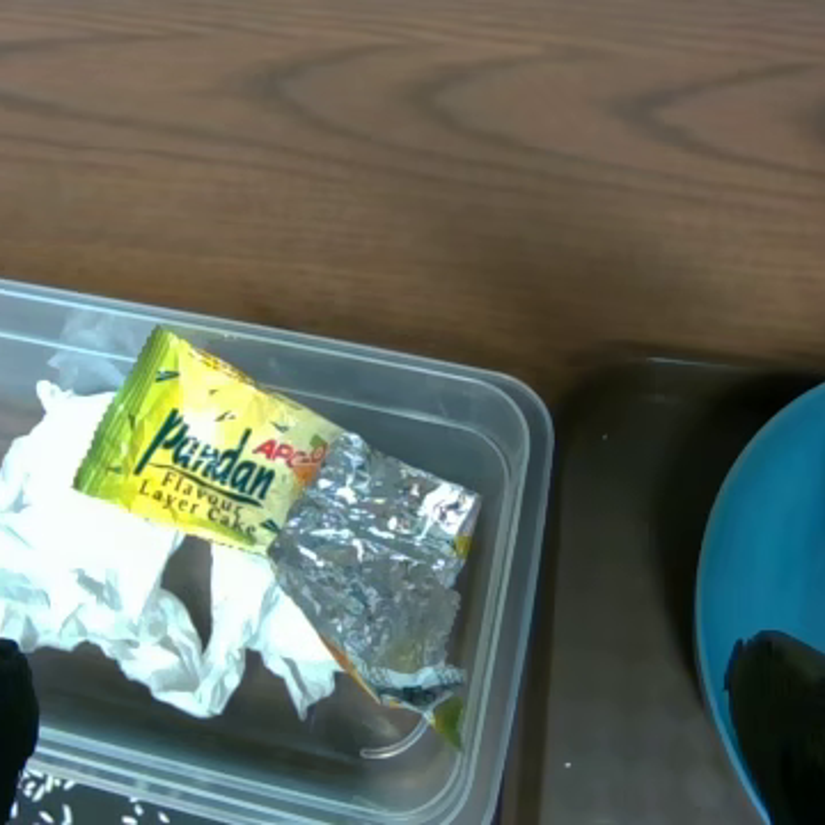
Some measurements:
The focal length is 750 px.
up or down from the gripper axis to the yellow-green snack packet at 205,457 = down
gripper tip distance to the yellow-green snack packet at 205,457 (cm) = 16
